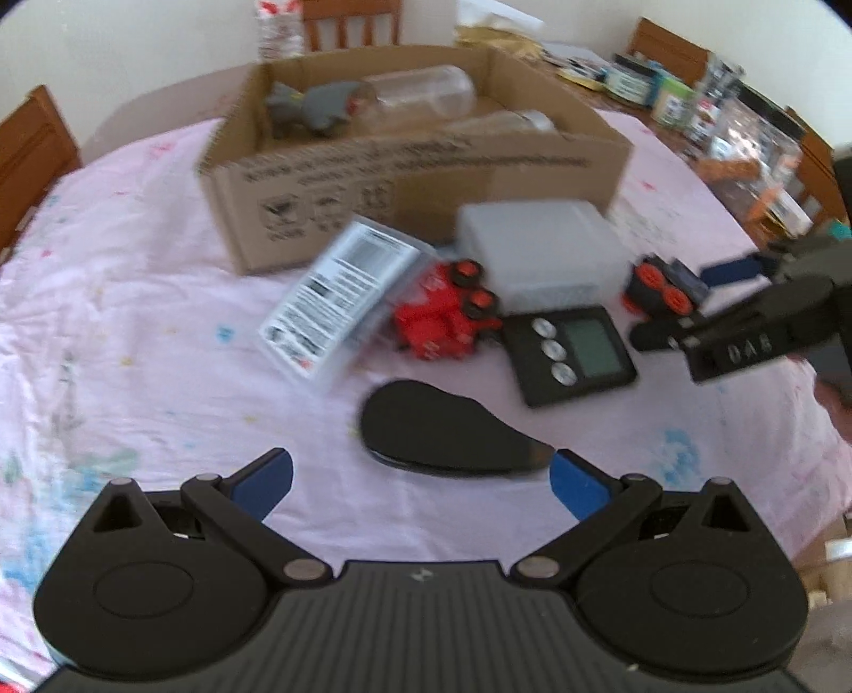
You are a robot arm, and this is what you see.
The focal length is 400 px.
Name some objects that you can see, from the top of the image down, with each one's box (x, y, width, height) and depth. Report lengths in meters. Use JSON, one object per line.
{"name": "cardboard box", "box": [199, 46, 433, 228], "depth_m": 0.182}
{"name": "translucent plastic container", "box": [354, 65, 122, 67], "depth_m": 0.271}
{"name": "gray plush toy", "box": [265, 82, 96, 57], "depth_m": 0.262}
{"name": "translucent plastic container", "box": [443, 110, 113, 24], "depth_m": 0.229}
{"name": "translucent plastic container", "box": [456, 200, 177, 115], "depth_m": 0.188}
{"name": "black red toy car", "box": [622, 255, 88, 63], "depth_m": 0.199}
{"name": "red toy", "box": [394, 260, 108, 100], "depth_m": 0.182}
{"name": "black digital timer", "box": [503, 307, 134, 100], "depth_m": 0.191}
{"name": "black oval object", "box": [359, 380, 196, 96], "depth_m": 0.165}

